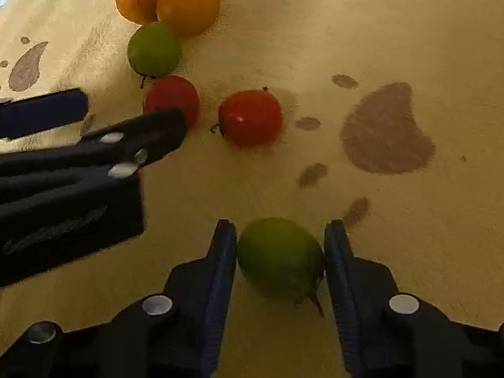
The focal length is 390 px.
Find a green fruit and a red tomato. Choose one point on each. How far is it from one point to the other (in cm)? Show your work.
Green fruit: pixel (279, 256), depth ≈ 11.0 cm
Red tomato: pixel (251, 116), depth ≈ 16.1 cm
Offset in the image plane ≈ 4.5 cm
Depth offset = 16.1 − 11.0 = 5.1 cm
Distance = √(offset in the image plane² + depth offset²) = √(4.5² + 5.1²) = 6.8 cm
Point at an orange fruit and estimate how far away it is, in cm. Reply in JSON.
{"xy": [191, 0], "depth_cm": 20.0}
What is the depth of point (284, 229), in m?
0.116
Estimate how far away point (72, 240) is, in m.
0.086
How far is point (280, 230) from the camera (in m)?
0.115
